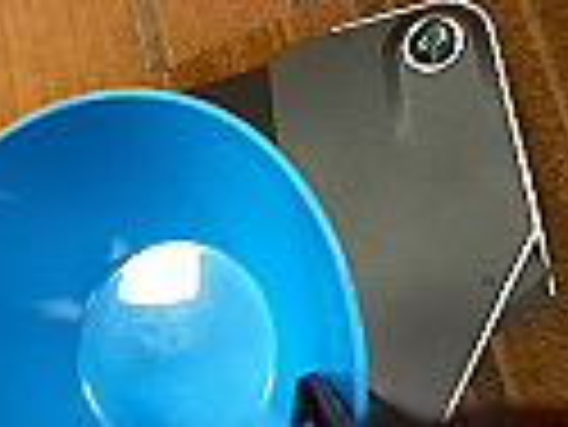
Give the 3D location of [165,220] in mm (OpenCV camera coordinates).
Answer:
(-53, 3, 183)

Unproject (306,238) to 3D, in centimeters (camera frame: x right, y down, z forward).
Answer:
(0.7, 0.8, 12.7)

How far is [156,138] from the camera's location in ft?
0.502

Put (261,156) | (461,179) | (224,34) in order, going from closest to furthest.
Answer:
(261,156) < (461,179) < (224,34)

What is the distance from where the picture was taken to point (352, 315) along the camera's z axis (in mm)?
106

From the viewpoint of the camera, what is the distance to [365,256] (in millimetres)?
407

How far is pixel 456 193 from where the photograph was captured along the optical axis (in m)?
0.392

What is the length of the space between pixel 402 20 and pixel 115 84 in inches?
26.46

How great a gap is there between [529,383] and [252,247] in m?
0.630

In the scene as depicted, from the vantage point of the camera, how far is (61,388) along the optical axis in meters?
0.173

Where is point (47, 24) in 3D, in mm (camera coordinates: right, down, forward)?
(-564, -452, 956)

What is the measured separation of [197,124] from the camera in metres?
0.141

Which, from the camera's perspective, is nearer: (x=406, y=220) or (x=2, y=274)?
(x=2, y=274)

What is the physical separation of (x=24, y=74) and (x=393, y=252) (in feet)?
3.284

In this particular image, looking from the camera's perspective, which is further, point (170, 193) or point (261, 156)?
point (170, 193)

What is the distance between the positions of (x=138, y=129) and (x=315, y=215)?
3.09 inches

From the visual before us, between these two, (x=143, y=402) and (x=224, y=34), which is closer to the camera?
(x=143, y=402)

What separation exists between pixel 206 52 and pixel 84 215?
2.321 ft

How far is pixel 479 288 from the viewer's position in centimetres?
36.8

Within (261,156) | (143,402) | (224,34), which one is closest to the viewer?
(261,156)

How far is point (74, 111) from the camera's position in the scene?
0.142 m

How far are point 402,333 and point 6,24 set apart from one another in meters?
1.175

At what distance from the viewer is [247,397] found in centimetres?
16.7
